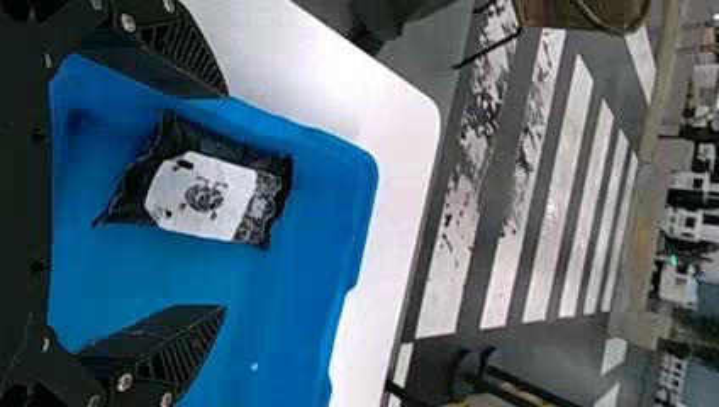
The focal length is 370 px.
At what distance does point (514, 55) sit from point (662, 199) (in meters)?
5.505

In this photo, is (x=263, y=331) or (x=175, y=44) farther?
(x=263, y=331)

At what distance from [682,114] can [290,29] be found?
728.4 centimetres

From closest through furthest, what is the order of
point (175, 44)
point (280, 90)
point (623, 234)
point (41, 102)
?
point (41, 102) → point (175, 44) → point (280, 90) → point (623, 234)

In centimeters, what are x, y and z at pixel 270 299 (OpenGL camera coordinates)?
(-8.4, -9.2, -34.6)

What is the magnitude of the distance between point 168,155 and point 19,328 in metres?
0.160

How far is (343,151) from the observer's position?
0.969 feet

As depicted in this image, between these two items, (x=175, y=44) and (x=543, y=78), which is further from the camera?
(x=543, y=78)

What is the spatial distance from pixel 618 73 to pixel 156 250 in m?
4.876

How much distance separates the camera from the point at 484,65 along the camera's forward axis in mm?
2001

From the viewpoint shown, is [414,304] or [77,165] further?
[414,304]

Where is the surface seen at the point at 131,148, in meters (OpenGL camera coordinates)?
(-0.158, 0.037, -0.253)

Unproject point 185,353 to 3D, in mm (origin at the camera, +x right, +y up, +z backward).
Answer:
(-75, -65, -157)

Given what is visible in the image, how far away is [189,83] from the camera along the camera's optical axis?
0.539 ft

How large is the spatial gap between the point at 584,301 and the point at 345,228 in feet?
15.624

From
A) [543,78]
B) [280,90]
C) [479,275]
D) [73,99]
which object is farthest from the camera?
[543,78]

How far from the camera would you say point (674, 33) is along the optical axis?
5.187 metres

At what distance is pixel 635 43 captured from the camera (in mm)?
4288

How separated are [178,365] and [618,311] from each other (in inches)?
271.73

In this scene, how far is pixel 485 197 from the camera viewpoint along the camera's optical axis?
2.207 meters

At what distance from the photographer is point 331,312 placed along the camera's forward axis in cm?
31.9

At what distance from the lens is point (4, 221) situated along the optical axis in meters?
0.088

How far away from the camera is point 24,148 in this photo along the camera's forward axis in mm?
91
